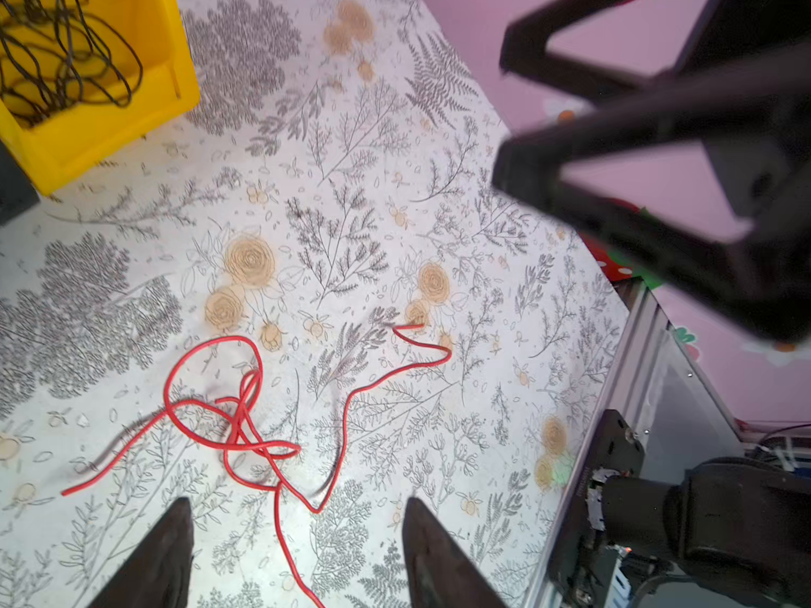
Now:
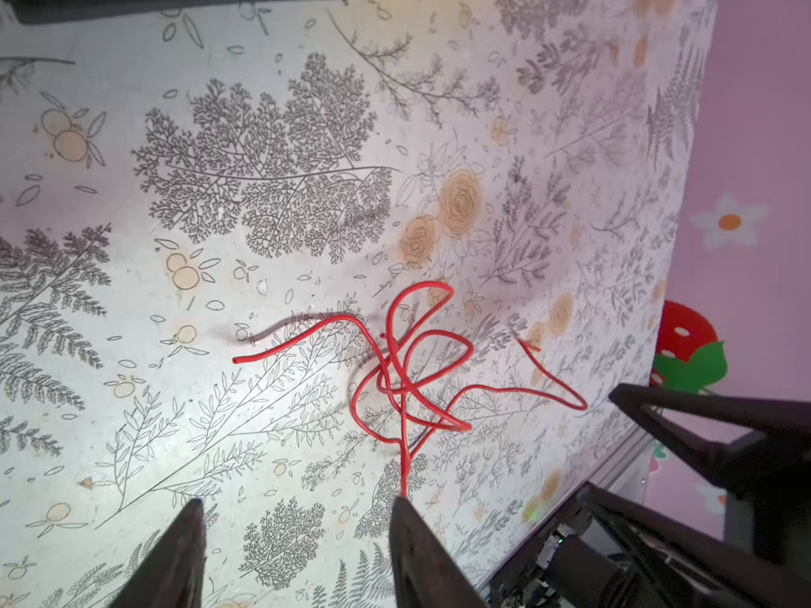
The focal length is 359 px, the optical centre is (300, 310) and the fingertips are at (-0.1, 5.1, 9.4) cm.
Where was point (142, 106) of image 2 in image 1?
out of view
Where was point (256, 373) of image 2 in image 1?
[111, 492]
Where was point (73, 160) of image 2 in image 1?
out of view
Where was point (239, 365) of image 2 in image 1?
[83, 494]
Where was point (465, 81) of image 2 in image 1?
[198, 184]
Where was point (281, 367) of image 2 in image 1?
[135, 475]
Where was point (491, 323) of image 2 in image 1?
[352, 330]
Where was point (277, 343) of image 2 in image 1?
[114, 458]
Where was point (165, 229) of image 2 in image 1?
out of view
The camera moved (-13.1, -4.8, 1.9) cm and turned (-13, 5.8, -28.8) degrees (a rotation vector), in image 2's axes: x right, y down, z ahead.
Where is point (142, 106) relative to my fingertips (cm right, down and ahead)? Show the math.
Match in image 1: out of view, so can't triangulate
Estimated depth ≈ 13.6 cm
Right of the camera ≈ -6.0 cm
Down from the camera ≈ -7.2 cm
Offset = (right, down, depth) - fingertips = (-6.0, -7.2, 13.6) - (-0.1, 5.1, 9.4) = (-5.9, -12.3, 4.2) cm
If I closed now, would that point be between the fingertips? no
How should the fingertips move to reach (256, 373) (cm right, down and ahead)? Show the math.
Match in image 1: (111, 492)
Lens distortion: small
Corrected for the turn = (111, 492) rotated by (13, -5.8, 28.8) degrees = (28, 291)
Parallax in x = 28 - 256 = -228 px
Pixels from centre = 28 - 300 = -272 px
Depth = (focal length * move right - pixels from centre * move ahead) / parallax = (359 * (-13.1) - (-272) * 1.9) / (-228) = (-4702.9 - (-516.8)) / (-228) = -4186.1 / (-228) = 18.4 cm
Right of the camera ≈ -2.2 cm
Down from the camera ≈ 3.0 cm
Offset = (right, down, depth) - fingertips = (-2.2, 3.0, 18.4) - (-0.1, 5.1, 9.4) = (-2.1, -2.1, 9.0) cm
If I closed now, would that point be between the fingertips? no
